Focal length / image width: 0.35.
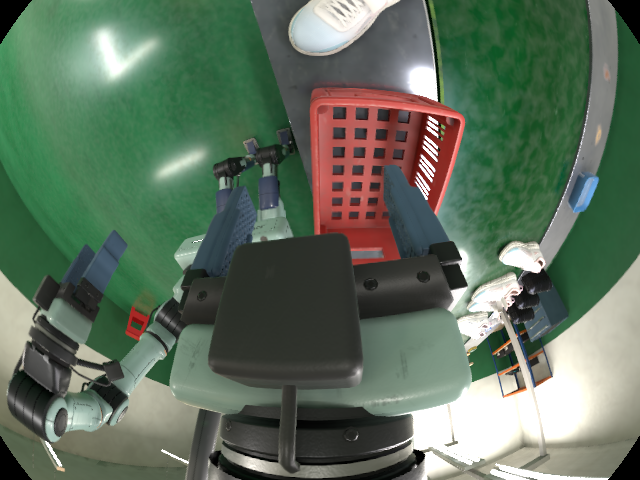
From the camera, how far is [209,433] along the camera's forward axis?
308mm

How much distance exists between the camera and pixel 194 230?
1.622 meters

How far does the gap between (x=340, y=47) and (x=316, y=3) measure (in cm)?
9.3

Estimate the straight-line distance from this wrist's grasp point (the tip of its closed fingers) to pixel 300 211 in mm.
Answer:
1382

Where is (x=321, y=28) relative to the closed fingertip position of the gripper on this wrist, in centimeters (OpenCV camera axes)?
(0.5, -29.0, 8.4)

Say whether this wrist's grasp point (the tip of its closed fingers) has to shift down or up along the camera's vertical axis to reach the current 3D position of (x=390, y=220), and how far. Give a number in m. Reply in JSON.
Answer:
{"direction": "down", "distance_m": 0.022}

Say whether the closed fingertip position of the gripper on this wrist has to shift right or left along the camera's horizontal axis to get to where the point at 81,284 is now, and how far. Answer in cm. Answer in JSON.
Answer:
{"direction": "left", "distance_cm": 23.3}

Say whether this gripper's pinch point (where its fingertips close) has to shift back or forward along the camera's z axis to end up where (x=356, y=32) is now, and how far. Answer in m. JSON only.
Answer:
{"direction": "forward", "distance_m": 0.095}

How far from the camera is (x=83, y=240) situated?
1.673 metres

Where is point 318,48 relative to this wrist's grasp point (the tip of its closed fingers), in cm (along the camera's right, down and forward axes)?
(0.1, -27.4, 11.8)

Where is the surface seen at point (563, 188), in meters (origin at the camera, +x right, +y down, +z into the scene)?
(0.933, -0.197, 0.484)

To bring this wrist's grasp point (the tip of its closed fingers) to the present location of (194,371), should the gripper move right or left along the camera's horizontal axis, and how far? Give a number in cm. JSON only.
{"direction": "left", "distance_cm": 3.6}

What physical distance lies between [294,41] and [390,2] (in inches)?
7.13

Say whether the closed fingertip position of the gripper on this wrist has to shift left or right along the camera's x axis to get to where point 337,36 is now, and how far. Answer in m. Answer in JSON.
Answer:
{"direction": "right", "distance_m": 0.030}

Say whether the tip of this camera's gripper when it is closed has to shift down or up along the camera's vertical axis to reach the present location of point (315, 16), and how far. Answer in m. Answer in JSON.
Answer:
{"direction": "up", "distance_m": 0.304}

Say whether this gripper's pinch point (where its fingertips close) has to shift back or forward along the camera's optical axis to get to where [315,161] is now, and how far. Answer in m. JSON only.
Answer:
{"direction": "forward", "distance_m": 0.165}

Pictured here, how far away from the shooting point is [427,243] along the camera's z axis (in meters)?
0.089

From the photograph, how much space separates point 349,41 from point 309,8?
92 millimetres

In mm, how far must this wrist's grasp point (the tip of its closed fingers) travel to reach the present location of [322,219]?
422

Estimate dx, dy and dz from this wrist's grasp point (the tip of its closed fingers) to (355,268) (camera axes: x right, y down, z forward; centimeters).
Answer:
(1.5, 4.4, -8.0)
